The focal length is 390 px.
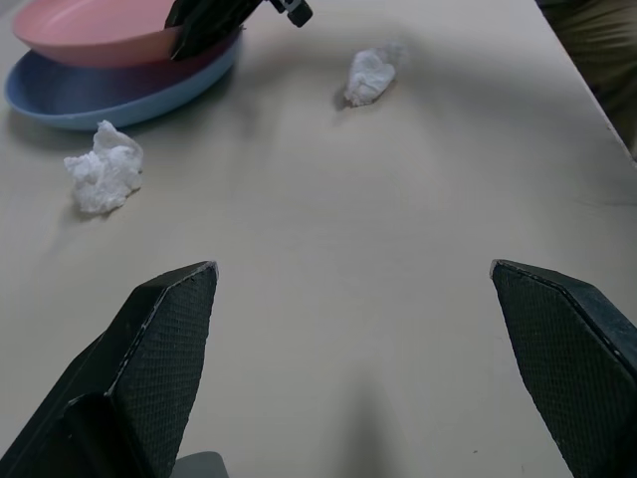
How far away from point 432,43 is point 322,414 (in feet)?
0.93

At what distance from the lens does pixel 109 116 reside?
0.853ft

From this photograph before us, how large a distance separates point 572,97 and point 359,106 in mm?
133

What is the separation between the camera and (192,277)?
3.40 inches

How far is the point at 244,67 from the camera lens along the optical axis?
0.31 metres

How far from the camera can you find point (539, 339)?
8.0 cm

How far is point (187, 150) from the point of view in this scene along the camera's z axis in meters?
0.26

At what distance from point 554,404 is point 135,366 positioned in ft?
0.25

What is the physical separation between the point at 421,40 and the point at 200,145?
192mm

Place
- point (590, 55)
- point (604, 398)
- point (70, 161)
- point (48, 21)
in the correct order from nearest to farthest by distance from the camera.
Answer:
point (604, 398)
point (70, 161)
point (48, 21)
point (590, 55)

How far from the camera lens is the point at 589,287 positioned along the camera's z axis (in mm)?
74

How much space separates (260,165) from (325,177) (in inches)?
1.71

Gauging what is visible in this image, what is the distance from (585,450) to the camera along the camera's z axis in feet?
0.21

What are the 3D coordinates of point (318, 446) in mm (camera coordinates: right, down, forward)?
(0, 72, 137)

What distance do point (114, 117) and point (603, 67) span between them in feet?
3.17

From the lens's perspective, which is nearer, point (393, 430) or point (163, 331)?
point (163, 331)

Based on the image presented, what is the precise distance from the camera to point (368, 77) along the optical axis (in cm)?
26.2

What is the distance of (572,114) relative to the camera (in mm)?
232

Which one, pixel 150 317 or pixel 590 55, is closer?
pixel 150 317

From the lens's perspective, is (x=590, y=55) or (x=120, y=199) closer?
(x=120, y=199)

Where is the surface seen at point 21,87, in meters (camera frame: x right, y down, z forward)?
(-0.228, -0.119, 0.297)

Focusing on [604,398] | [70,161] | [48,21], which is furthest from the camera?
[48,21]

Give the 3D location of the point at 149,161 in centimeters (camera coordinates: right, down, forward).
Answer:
(-11.1, -5.2, 25.7)
